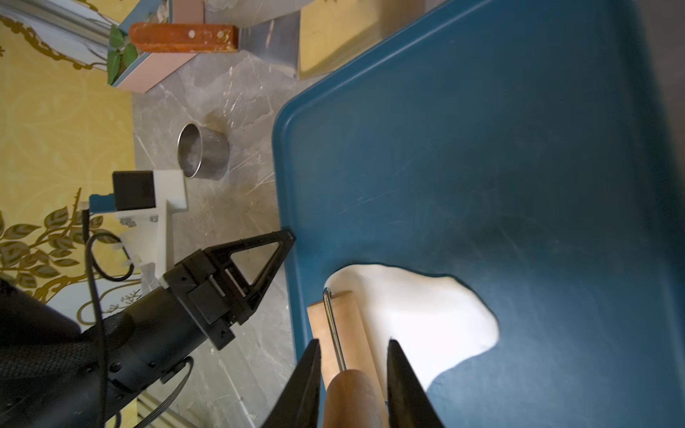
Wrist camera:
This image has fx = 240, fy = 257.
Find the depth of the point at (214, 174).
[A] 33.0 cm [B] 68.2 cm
A
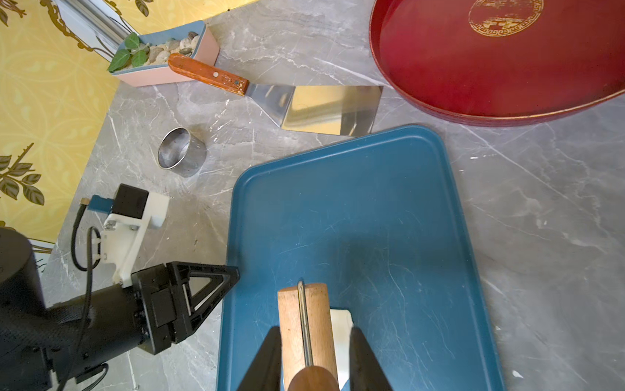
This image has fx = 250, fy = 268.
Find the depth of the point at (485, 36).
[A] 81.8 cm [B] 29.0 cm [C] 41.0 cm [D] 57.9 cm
B
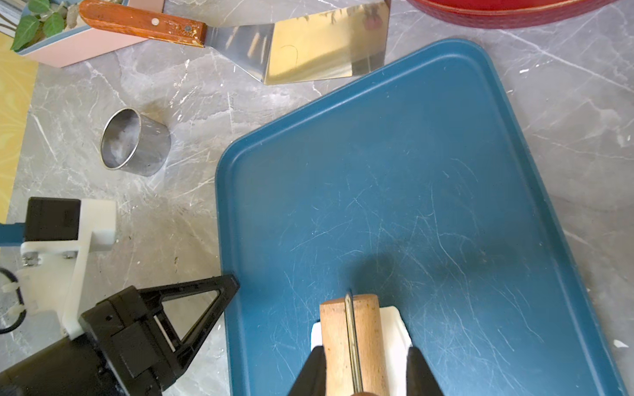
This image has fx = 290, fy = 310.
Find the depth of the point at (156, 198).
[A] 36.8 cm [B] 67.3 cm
A
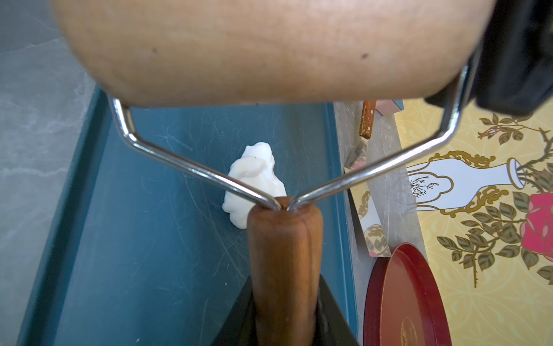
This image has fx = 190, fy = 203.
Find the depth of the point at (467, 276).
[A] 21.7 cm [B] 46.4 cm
B
